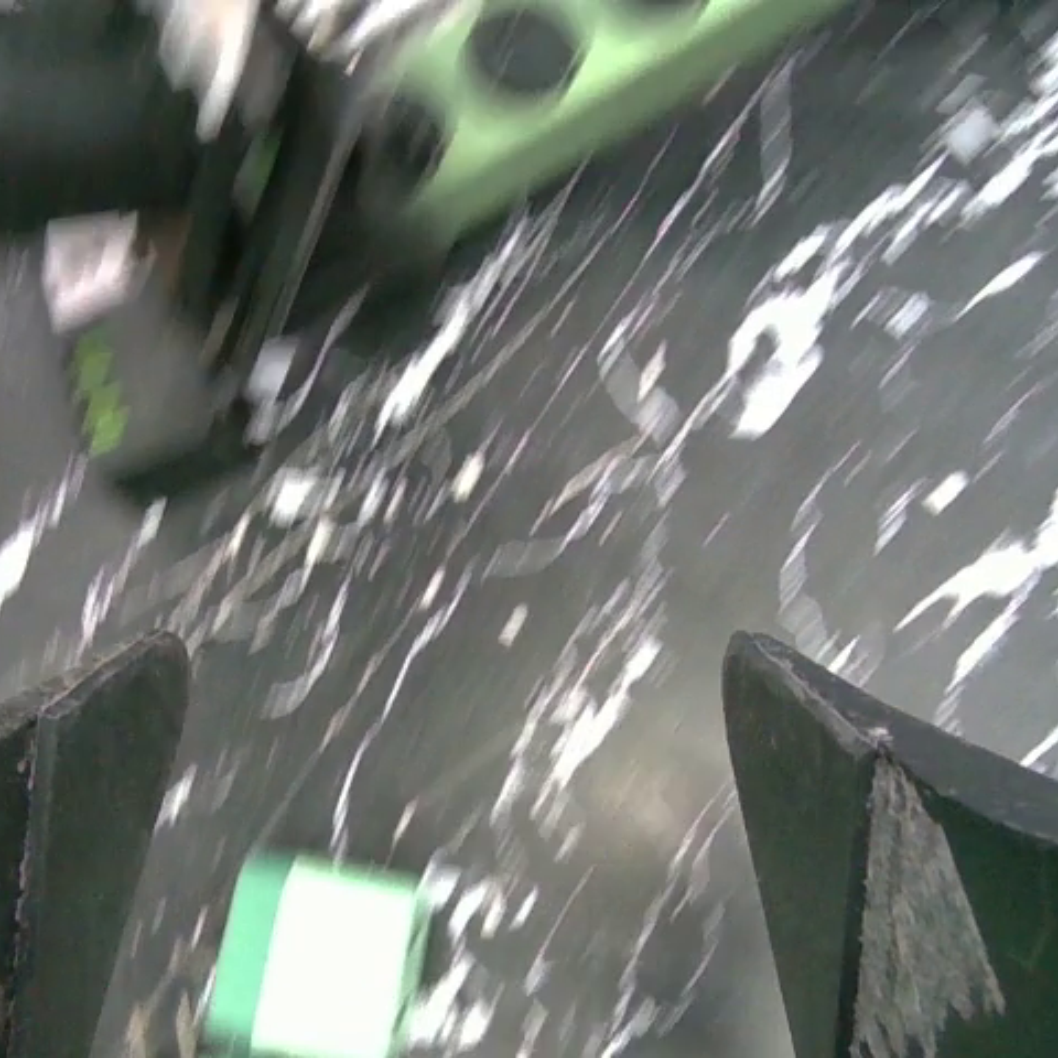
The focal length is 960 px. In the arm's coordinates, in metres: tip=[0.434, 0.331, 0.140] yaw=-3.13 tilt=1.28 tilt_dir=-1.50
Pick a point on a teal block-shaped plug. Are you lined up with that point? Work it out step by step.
Teal block-shaped plug: pixel (325, 924)
Going straight down, the gripper lands at: (550, 773)
Offset right in the image ~ -0.051 m
Offset up in the image ~ -0.037 m
Image right, in the arm's axes = (cos(yaw), sin(yaw)) = (cos(-3.13), sin(-3.13)) = (-1.000, -0.012)
Image up, in the arm's axes = (-sin(yaw), cos(yaw)) = (0.012, -1.000)
Move = offset right * image right + offset up * image up = -0.051 * (-1.000, -0.012) + (-0.037) * (0.012, -1.000) = (0.051, 0.038) m
New position = tip + move = (0.434, 0.331) + (0.051, 0.038) = (0.485, 0.369) m
Distance to move = sqrt(0.051**2 + 0.038**2) = 0.064 m
Lined up (within 0.02 m)? 0.064 >= 0.02, so no
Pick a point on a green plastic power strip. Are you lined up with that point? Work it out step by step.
Green plastic power strip: pixel (651, 49)
Going straight down, the gripper lands at: (550, 773)
Offset right in the image ~ 0.043 m
Offset up in the image ~ 0.192 m
Image right, in the arm's axes = (cos(yaw), sin(yaw)) = (cos(-3.13), sin(-3.13)) = (-1.000, -0.012)
Image up, in the arm's axes = (-sin(yaw), cos(yaw)) = (0.012, -1.000)
Move = offset right * image right + offset up * image up = 0.043 * (-1.000, -0.012) + 0.192 * (0.012, -1.000) = (-0.041, -0.193) m
New position = tip + move = (0.434, 0.331) + (-0.041, -0.193) = (0.393, 0.138) m
Distance to move = sqrt((-0.041)**2 + (-0.193)**2) = 0.197 m
Lined up (within 0.02 m)? 0.197 >= 0.02, so no
